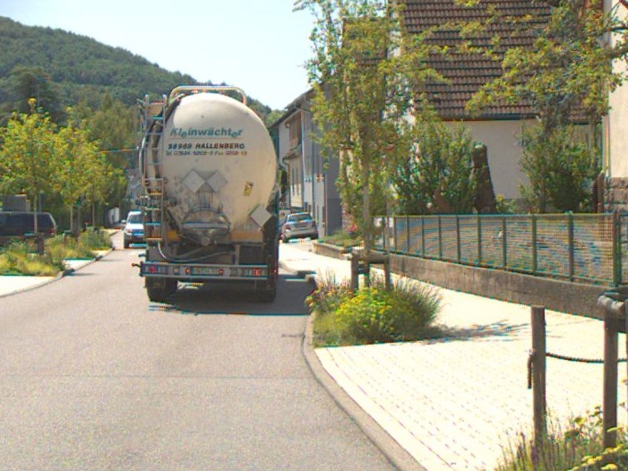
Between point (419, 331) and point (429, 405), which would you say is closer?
point (429, 405)

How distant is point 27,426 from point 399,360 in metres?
5.83

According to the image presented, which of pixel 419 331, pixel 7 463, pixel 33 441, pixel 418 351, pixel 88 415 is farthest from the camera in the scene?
pixel 419 331

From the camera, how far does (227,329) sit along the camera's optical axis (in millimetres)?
21468

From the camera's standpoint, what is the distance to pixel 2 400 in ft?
42.4

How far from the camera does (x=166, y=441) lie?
10.5m

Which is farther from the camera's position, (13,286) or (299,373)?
(13,286)

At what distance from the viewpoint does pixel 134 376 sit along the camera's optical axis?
1517cm

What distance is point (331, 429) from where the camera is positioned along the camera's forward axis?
11.2m

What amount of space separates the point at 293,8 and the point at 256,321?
5679 mm

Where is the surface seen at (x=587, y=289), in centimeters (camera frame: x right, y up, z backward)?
(363, -69, -1959)

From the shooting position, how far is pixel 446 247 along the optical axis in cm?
2993

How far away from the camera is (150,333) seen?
20717 mm

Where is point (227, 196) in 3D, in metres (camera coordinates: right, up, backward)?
(-1.55, 0.66, -25.68)

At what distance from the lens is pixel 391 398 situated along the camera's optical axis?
12776 millimetres

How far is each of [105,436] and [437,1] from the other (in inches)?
1589

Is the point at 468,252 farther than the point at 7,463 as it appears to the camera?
Yes

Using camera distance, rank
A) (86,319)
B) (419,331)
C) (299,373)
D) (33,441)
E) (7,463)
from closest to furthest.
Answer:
(7,463)
(33,441)
(299,373)
(419,331)
(86,319)

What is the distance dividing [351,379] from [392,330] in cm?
425

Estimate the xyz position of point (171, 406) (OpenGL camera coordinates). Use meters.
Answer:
(-1.25, -1.43, -12.64)

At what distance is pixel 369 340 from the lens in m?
18.7

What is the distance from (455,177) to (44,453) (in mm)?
32558

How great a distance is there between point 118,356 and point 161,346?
5.27ft
